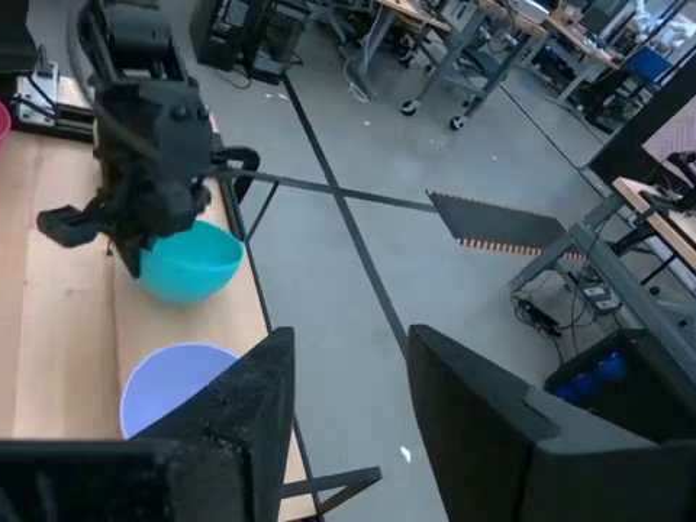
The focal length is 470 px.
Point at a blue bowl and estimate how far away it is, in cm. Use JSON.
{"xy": [177, 263], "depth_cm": 51.6}
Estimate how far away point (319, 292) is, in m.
2.019
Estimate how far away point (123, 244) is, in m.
0.478
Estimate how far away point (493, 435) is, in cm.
6.6
